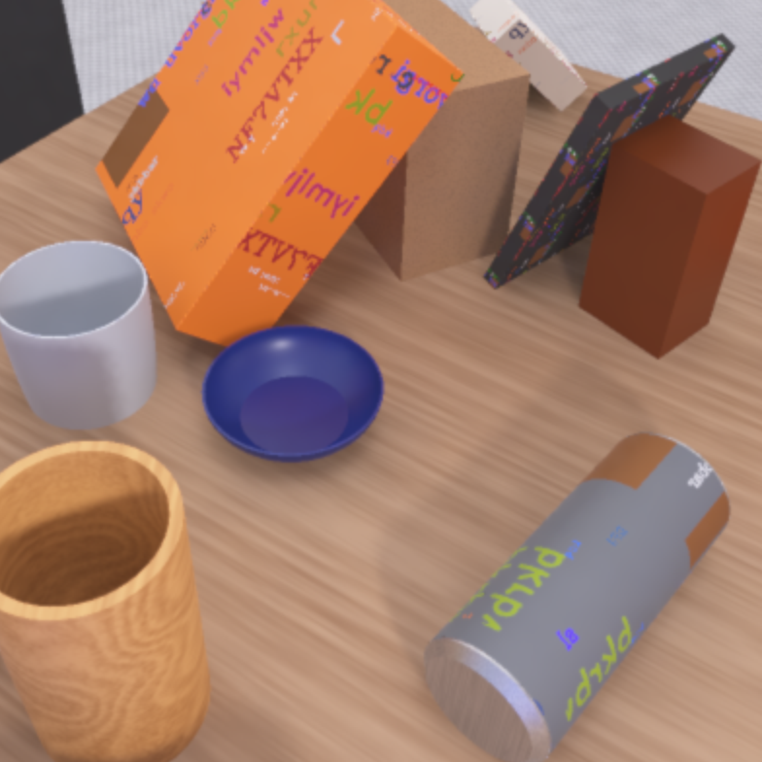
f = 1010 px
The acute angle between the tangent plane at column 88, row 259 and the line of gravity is 0°.
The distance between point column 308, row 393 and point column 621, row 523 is 17.1 centimetres.
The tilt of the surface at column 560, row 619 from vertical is 73°.
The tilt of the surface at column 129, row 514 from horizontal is 90°.
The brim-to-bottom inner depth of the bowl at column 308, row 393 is 1.8 centimetres.
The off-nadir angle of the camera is 45°.
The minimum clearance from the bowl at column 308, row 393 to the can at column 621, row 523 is 8.9 centimetres.
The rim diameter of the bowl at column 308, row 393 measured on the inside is 8.0 centimetres.
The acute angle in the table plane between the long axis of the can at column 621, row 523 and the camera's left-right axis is 49°.
